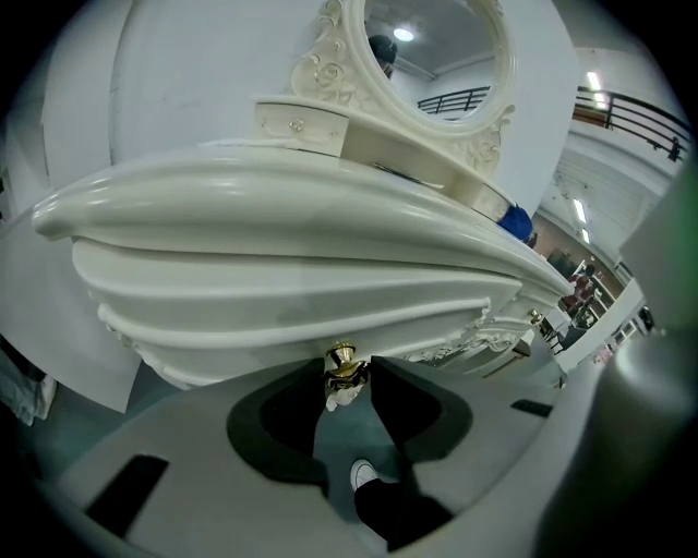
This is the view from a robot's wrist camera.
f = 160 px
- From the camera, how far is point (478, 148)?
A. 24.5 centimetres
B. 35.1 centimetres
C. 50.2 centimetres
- B
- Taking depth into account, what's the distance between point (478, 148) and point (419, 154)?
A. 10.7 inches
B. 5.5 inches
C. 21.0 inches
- A
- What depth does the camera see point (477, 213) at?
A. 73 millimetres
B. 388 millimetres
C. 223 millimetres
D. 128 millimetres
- B
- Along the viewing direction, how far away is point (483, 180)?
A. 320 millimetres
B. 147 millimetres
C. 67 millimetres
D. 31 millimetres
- A
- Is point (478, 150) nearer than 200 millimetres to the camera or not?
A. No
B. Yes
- A
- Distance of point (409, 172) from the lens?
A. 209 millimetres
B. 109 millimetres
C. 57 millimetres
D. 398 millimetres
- D
